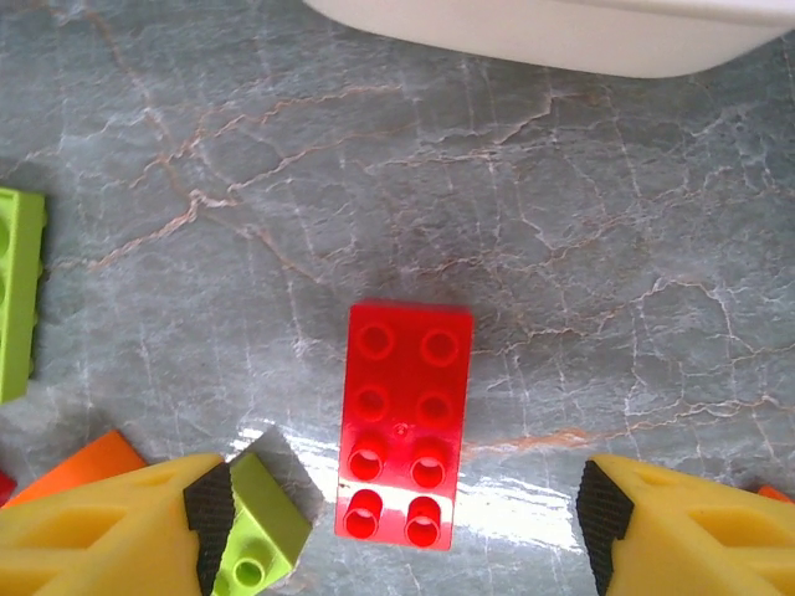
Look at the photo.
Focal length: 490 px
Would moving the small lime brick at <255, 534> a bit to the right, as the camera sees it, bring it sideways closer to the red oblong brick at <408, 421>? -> yes
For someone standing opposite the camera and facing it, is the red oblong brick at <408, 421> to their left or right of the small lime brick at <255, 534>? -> left
